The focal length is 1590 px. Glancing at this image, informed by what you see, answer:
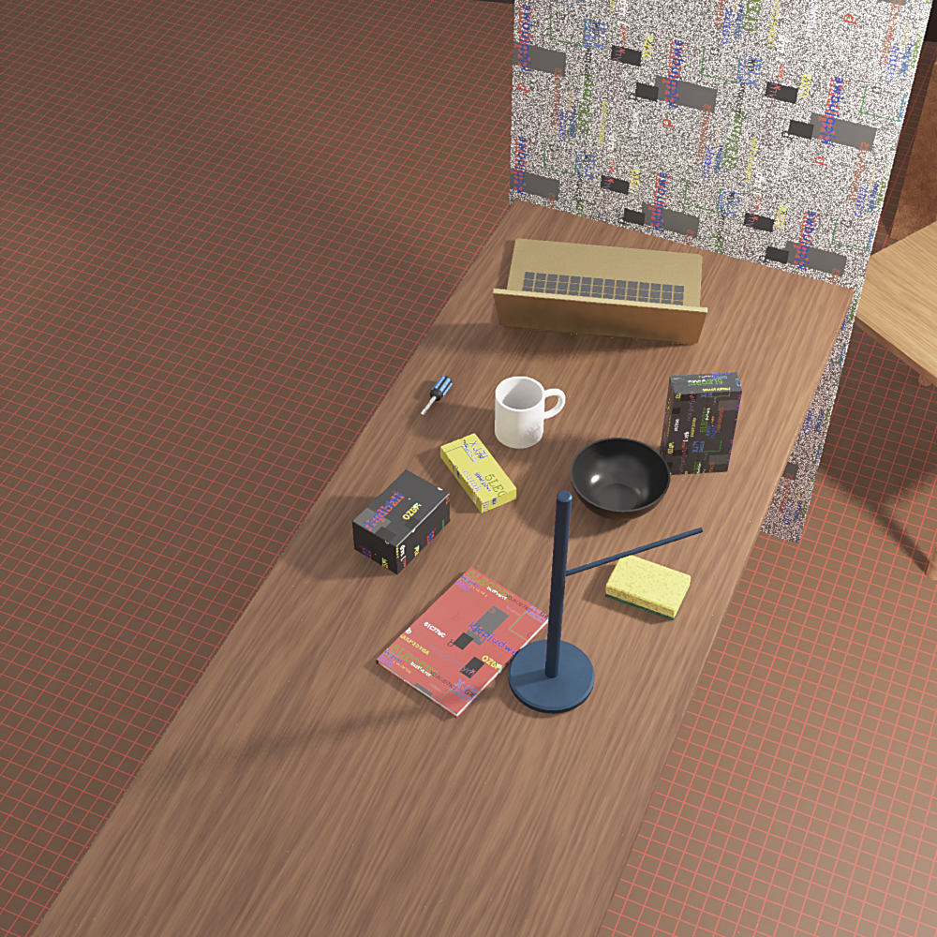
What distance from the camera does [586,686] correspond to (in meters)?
2.083

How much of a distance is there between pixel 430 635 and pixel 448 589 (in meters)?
0.082

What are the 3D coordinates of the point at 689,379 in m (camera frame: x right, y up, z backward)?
(0.312, 0.126, -2.248)

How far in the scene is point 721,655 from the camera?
2.933 metres

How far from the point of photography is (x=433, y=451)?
238.5cm

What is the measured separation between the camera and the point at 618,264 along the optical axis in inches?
104.65

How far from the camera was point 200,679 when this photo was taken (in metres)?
2.105

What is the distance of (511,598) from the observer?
218.5 cm

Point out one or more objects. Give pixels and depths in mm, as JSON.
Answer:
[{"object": "screwdriver", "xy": [438, 392], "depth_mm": 2443}, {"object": "book", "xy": [463, 642], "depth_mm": 2134}]

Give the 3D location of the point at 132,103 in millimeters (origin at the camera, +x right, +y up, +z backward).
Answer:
(-866, 941, -4103)

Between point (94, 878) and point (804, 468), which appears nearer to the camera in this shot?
point (94, 878)

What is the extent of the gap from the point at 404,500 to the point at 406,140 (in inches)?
77.52

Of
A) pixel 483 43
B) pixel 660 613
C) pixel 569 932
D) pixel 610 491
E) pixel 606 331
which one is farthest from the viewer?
pixel 483 43

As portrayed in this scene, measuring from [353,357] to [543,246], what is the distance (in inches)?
34.44

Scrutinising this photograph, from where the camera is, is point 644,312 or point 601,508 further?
point 644,312

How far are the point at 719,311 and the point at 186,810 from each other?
47.05 inches

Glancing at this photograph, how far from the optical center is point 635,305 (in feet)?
7.720

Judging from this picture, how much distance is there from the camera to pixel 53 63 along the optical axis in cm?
422.5
